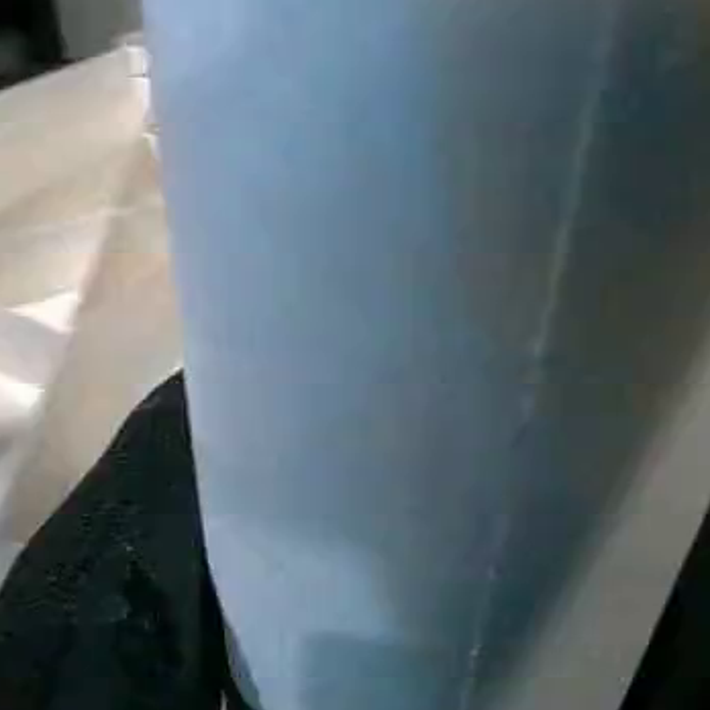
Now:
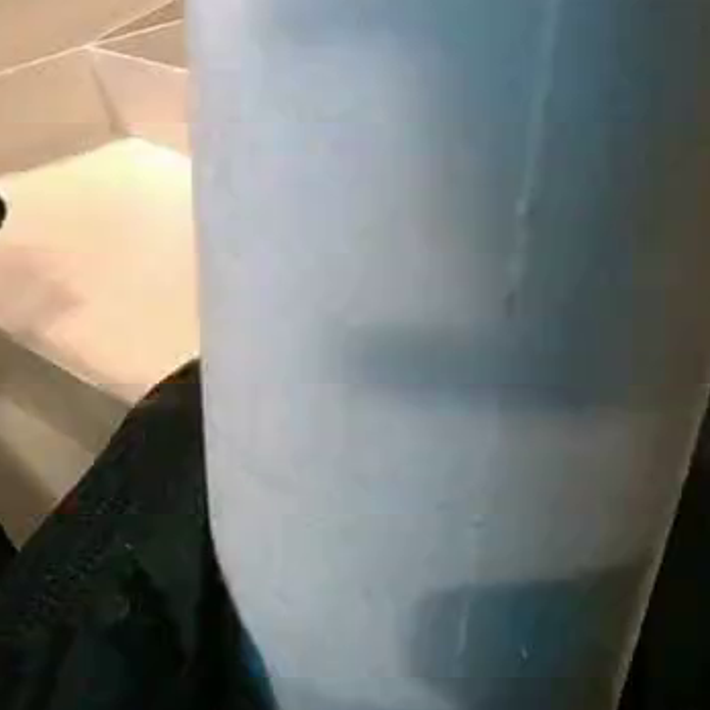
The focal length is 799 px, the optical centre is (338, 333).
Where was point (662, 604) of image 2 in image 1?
on the gripper
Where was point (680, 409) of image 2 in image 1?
on the gripper
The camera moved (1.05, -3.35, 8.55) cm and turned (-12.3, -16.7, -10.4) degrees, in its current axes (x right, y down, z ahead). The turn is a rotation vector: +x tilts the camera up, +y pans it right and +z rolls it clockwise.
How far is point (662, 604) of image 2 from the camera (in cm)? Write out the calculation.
In image 1: it moves with the camera, so can't triangulate
Estimated depth ≈ 6.7 cm
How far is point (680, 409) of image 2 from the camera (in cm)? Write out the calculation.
In image 1: it moves with the camera, so can't triangulate
Estimated depth ≈ 5.8 cm
